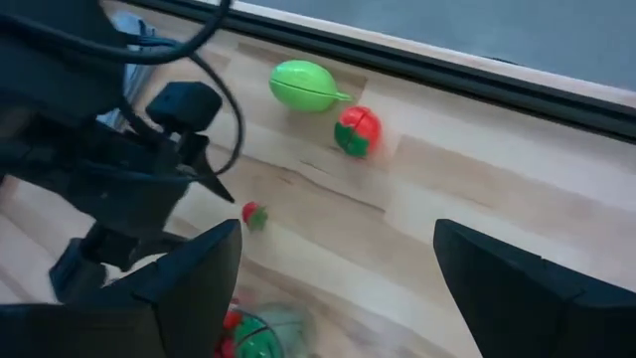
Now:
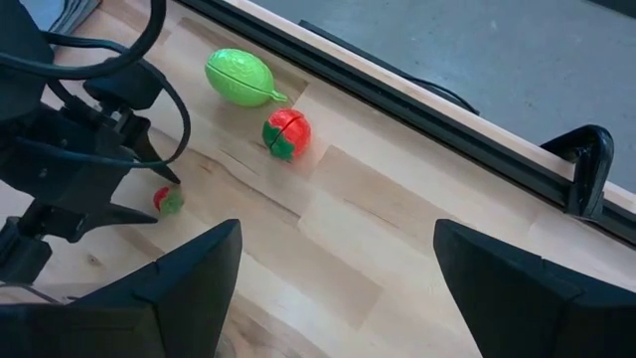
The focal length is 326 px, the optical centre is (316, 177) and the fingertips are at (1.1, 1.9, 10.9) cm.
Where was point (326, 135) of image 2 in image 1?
[396, 124]
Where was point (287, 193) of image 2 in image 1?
[369, 190]
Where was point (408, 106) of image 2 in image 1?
[475, 79]
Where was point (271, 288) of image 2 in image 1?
[368, 286]
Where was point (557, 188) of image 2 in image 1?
out of view
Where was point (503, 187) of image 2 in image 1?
[602, 143]
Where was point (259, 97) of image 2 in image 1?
[325, 101]
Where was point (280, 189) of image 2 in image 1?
[361, 187]
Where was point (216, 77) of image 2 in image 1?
[280, 89]
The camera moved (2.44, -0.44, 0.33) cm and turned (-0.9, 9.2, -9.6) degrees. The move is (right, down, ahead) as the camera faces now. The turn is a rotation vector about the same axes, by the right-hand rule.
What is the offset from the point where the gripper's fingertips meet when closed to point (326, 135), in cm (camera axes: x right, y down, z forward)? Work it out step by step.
Match in image 1: (396, 124)
Lens distortion: small
With the camera's turn undone = (396, 124) rotated by (0.9, -9.2, 9.6) degrees = (350, 130)
Shift in x = 350 − 326 = 24 px
Pixels from centre = 350 − 316 = 34 px
Depth = (focal length × move right − pixels from centre × move ahead) ÷ shift = (326 × 2.44 − 34 × 0.33) ÷ 24 = (795.44 − 11.22) ÷ 24 = 784.22 ÷ 24 = 32.7 cm
Right of the camera = (x − centre x) × depth ÷ focal length = (326 − 316) × 32.7 ÷ 326 = 1.0 cm
Down from the camera = (y − centre y) × depth ÷ focal length = (135 − 177) × 32.7 ÷ 326 = -4.2 cm
Offset = (right, down, depth) − fingertips = (1.0, -4.2, 32.7) − (1.1, 1.9, 10.9) = (-0.1, -6.1, 21.8) cm
Would closing now pinch that exact spot? no
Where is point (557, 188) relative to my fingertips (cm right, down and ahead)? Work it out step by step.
Match in image 1: out of view, so can't triangulate
Depth by eye ≈ 27.2 cm
Right of the camera ≈ 20.5 cm
Down from the camera ≈ 0.9 cm
Offset = (right, down, depth) − fingertips = (20.5, 0.9, 27.2) − (1.1, 1.9, 10.9) = (19.4, -1.0, 16.3) cm
Would closing now pinch that exact spot? no
